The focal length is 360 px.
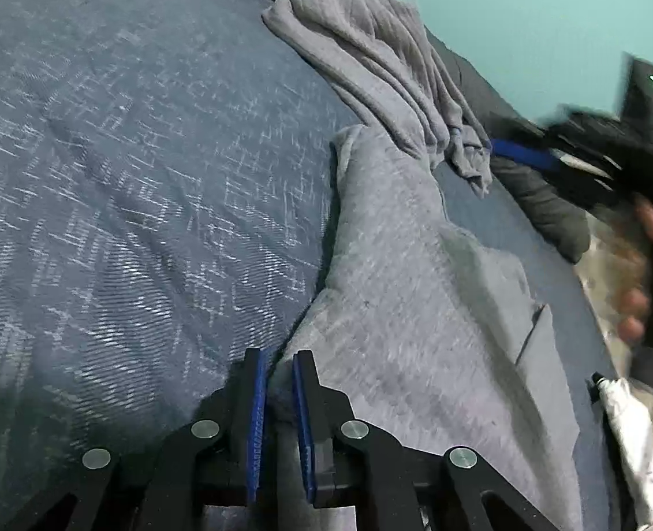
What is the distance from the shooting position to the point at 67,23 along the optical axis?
0.485ft

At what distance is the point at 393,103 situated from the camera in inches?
15.50

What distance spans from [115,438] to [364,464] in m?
0.069

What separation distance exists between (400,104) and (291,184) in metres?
0.267

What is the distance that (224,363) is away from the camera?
0.119 m

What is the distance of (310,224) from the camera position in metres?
0.200

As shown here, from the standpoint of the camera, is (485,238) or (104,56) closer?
(104,56)

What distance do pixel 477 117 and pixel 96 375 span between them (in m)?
0.831

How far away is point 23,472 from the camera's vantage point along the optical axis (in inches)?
2.16

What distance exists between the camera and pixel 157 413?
9.3 centimetres

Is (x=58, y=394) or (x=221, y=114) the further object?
(x=221, y=114)

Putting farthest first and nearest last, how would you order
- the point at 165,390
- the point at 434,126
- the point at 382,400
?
1. the point at 434,126
2. the point at 382,400
3. the point at 165,390

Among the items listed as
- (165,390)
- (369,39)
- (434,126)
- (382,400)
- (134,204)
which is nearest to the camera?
(165,390)

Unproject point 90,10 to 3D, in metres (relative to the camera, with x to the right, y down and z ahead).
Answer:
(-0.169, -0.195, 0.171)

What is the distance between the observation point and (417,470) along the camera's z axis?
0.073 m

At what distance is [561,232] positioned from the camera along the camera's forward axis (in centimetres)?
93.8

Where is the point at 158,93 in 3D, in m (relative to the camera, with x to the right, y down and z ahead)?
(-0.095, -0.102, 0.173)

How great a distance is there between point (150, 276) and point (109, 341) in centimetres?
3.0

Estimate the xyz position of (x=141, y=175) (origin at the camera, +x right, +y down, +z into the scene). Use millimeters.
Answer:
(-79, -39, 135)

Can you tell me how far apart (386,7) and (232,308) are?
514 mm

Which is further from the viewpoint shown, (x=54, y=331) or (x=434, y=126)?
(x=434, y=126)

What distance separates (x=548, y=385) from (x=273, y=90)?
16.72 inches

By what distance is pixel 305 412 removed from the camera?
0.090 metres
